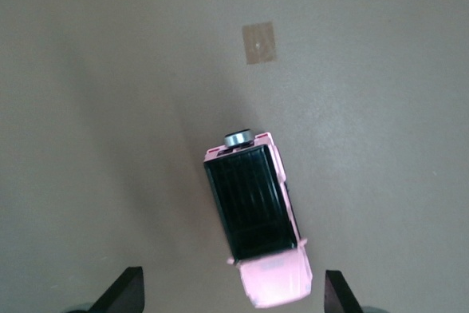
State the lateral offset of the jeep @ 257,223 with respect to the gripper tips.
right: 0.011 m
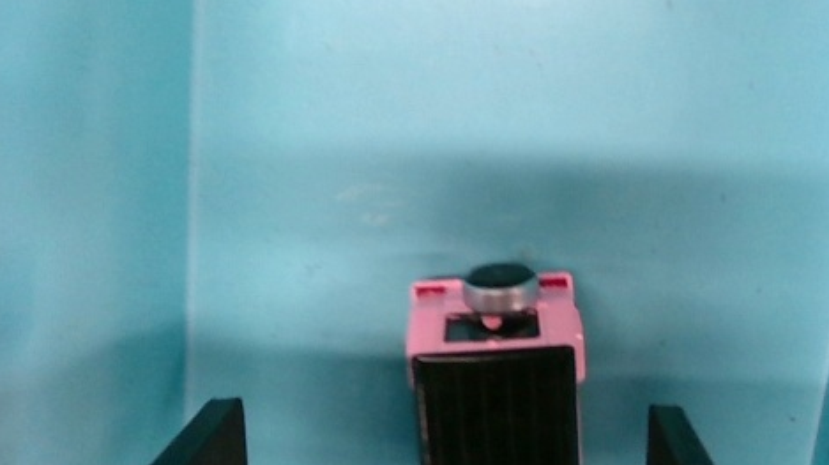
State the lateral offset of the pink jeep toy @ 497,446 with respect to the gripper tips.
right: 0.011 m
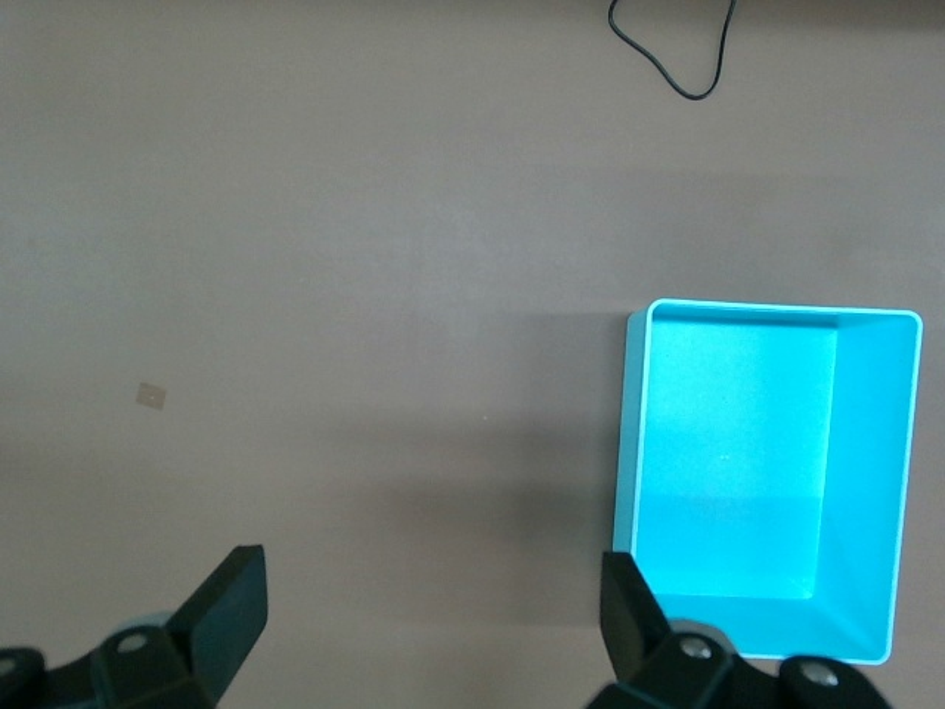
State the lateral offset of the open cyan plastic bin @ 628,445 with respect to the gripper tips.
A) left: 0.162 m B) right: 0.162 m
B) right: 0.162 m
